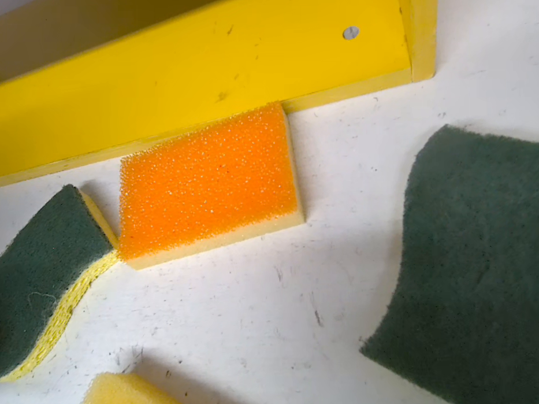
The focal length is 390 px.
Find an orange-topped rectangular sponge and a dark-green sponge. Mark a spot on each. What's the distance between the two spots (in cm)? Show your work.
Orange-topped rectangular sponge: at (205, 189), depth: about 23.1 cm
Dark-green sponge: at (475, 332), depth: about 15.4 cm
Offset across the image: about 13.1 cm
Depth offset = 23.1 - 15.4 = 7.7 cm
Distance = sqrt(offset across the image^2 + depth offset^2) = sqrt(13.1^2 + 7.7^2) = 15.2 cm
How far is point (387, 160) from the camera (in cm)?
21.7
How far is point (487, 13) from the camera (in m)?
0.226
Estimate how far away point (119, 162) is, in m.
0.293
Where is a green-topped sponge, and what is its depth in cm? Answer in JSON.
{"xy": [13, 315], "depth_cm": 25.5}
